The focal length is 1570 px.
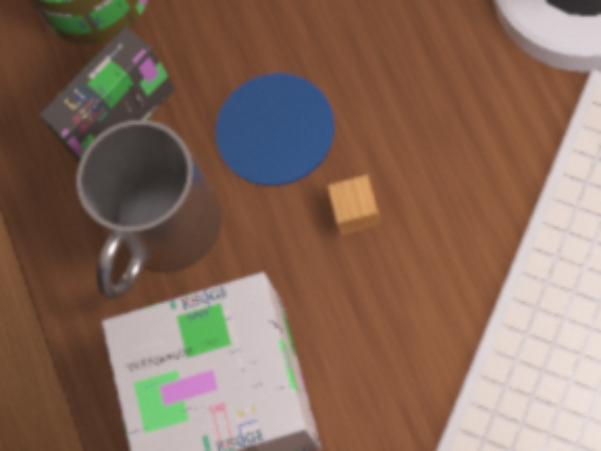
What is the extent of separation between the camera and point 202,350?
1016 millimetres

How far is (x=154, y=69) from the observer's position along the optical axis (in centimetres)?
111.5

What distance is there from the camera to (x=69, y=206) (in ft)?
3.751

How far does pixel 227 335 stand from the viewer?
1.016m

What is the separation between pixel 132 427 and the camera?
1007mm
